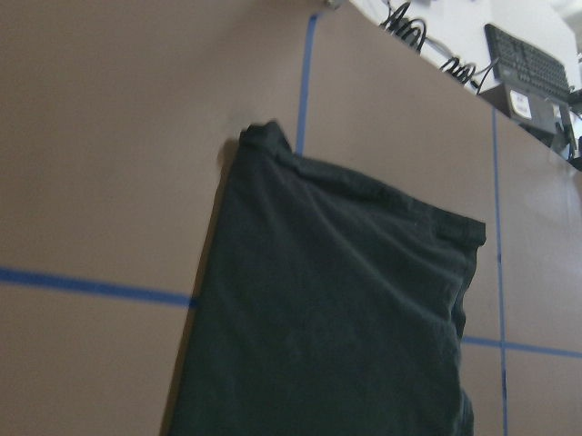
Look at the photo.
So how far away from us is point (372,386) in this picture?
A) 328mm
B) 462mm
B
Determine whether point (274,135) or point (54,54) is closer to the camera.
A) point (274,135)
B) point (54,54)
B
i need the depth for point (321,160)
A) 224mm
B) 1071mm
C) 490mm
C
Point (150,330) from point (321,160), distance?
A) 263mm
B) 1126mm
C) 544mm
A
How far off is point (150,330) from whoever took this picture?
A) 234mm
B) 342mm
B
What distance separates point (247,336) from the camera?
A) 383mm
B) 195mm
A
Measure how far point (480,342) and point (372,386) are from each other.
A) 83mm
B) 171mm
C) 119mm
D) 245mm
D
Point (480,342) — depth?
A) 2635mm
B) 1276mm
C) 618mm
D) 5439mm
C
